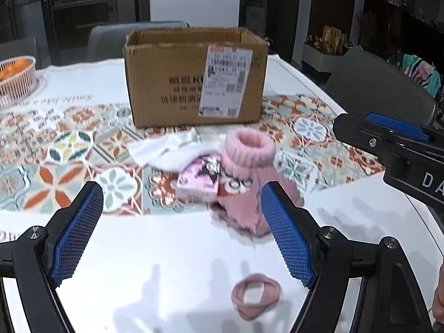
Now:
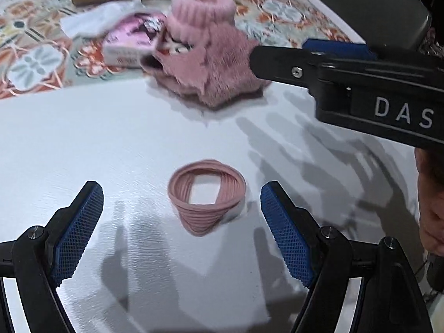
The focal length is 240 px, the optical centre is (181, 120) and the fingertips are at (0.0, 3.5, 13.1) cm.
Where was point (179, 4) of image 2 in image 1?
[234, 149]
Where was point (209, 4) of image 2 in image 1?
[256, 150]
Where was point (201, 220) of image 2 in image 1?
[251, 312]
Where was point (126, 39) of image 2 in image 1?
[194, 182]
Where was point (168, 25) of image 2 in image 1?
[223, 162]
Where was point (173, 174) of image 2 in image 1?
[235, 286]
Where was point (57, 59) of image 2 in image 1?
[132, 186]
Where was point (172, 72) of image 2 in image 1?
[233, 216]
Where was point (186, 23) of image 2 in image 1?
[239, 165]
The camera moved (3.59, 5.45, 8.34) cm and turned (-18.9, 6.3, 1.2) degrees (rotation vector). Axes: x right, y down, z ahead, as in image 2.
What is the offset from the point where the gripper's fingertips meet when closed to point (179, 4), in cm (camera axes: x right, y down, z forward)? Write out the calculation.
Match in image 1: (234, 149)
Lens distortion: too large to triangulate
Estimated depth: about 22.9 cm
Right of the camera: about -0.2 cm
Down from the camera: about -12.1 cm
Offset = (right, down, depth) - fingertips = (-0.2, -12.1, 22.9) - (0.0, 3.5, 13.1) = (-0.2, -15.6, 9.8) cm
Would the fingertips close on that exact spot? no
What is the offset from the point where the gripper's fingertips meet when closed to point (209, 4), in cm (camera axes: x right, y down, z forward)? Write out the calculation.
Match in image 1: (256, 150)
Lens distortion: too large to triangulate
Estimated depth: about 22.4 cm
Right of the camera: about 2.8 cm
Down from the camera: about -11.8 cm
Offset = (right, down, depth) - fingertips = (2.8, -11.8, 22.4) - (0.0, 3.5, 13.1) = (2.8, -15.3, 9.3) cm
Would the fingertips close on that exact spot? no
